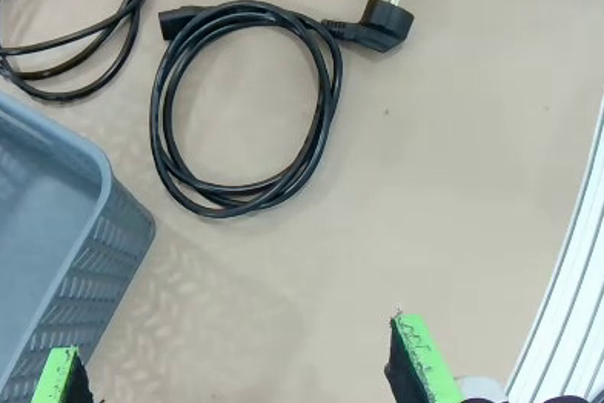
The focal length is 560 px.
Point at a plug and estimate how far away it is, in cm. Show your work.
Location: (383, 26)
Edge pixels: (364, 9), (386, 51)
Span in the image = sqrt((386 - 364)**2 + (51 - 9)**2) = 47 px
Actual span ~ 3.5 cm
Depth = focal length * actual span / span in the image = 560 * 3.5 / 47 = 41.7 cm
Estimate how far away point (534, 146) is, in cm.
37.5
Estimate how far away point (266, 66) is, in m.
0.417
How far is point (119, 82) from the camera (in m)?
0.432
